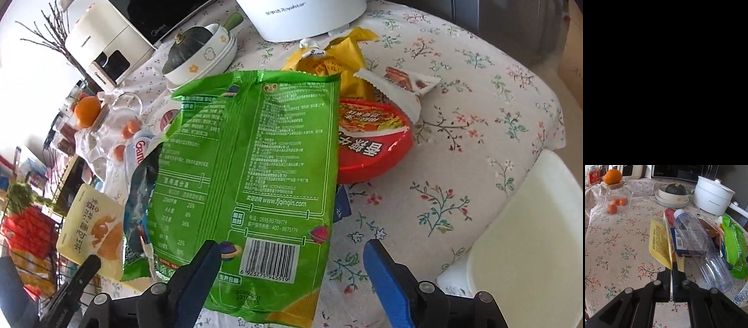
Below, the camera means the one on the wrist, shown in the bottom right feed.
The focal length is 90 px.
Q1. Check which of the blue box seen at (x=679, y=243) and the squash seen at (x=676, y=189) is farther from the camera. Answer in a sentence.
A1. That's the squash.

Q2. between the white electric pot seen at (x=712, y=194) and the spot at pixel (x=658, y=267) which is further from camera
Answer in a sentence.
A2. It's the white electric pot seen at (x=712, y=194).

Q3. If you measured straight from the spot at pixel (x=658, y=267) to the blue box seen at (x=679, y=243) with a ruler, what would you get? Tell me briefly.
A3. About 8.2cm, straight-line.

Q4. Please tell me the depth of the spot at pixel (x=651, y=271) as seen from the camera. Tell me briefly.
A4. 20.3cm from the camera.

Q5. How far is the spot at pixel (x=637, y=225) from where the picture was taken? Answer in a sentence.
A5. That's 29.6cm.

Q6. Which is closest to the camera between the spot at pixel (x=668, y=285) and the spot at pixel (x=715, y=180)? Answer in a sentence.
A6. I'd say the spot at pixel (x=668, y=285).

